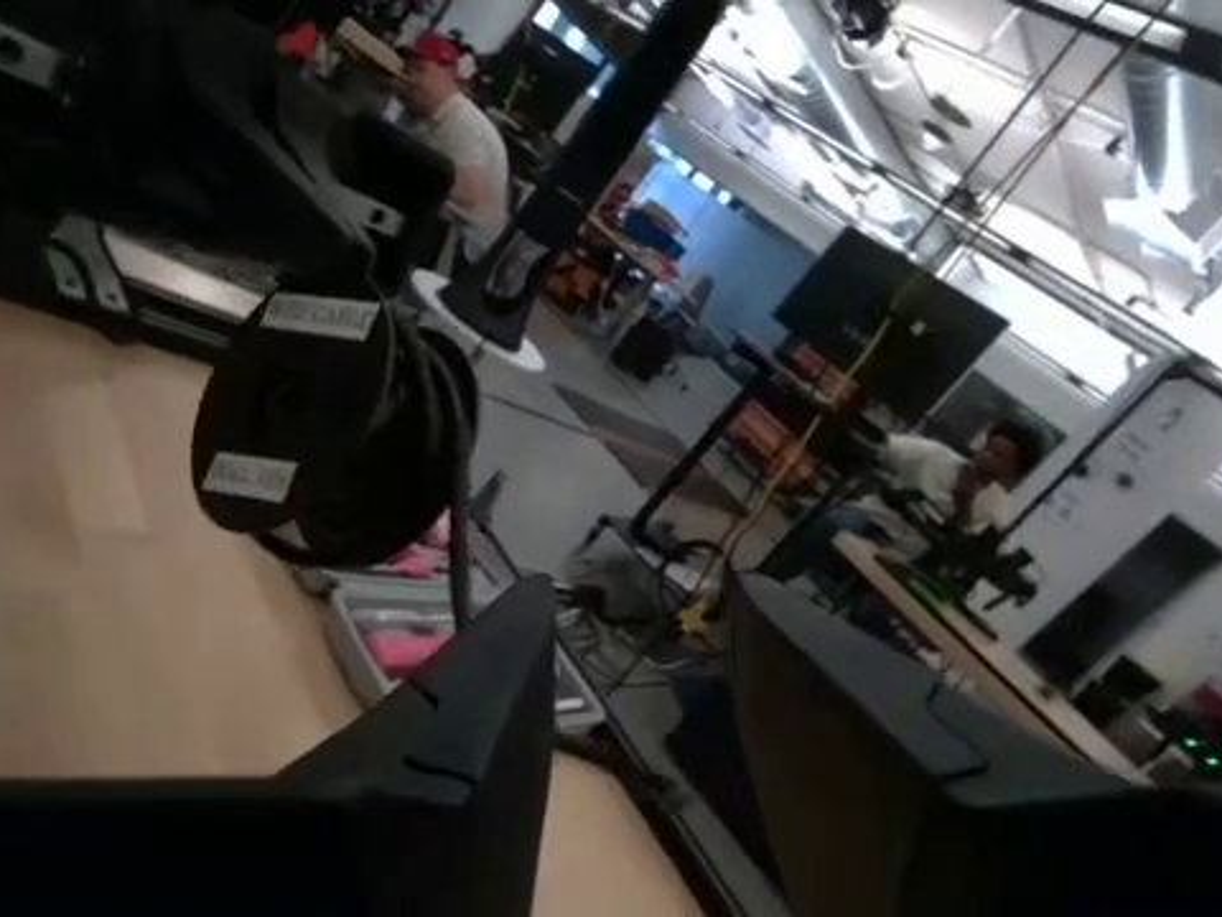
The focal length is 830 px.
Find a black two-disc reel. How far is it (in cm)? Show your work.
Location: (342, 393)
Endpoints: (214, 370), (450, 488)
Span in the image = sqrt((450 - 214)^2 + (488 - 370)^2) = 264 px
Actual span: about 6.4 cm
Depth = focal length * actual span / span in the image = 830 * 6.4 / 264 = 20.1 cm
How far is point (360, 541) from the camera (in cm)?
19.7
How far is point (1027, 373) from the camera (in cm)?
494.7
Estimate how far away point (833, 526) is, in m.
2.829
